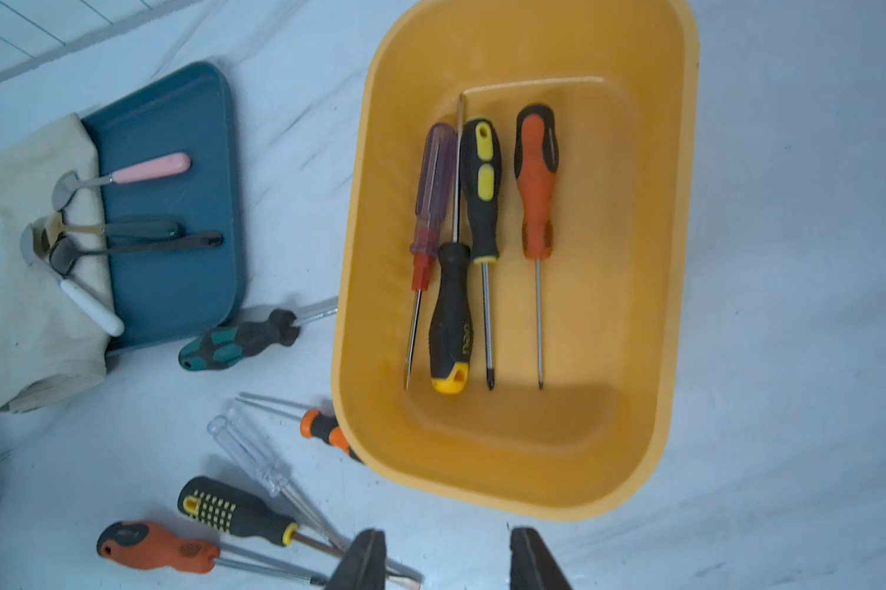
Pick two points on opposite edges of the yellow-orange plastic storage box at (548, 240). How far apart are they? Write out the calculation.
True size ≈ 16.4 cm
Endpoints: (349, 224), (684, 252)
Apparent size = √((684 − 349)² + (252 − 224)²) = 336 px
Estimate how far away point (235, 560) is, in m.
0.306
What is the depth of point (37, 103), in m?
0.438
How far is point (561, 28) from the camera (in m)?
0.224
